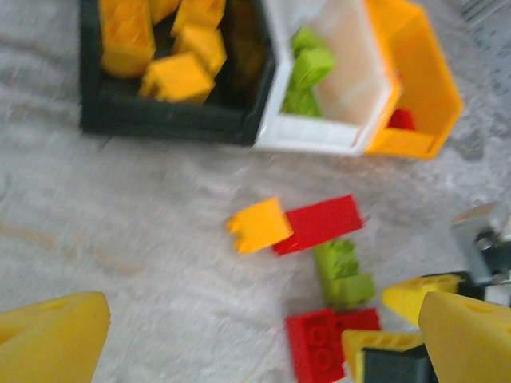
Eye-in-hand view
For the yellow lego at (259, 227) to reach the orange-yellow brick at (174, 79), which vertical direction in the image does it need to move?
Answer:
Up
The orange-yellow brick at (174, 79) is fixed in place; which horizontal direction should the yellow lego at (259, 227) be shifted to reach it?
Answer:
Left
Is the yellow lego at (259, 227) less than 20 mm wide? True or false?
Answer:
False
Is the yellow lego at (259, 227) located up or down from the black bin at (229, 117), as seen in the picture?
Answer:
Down
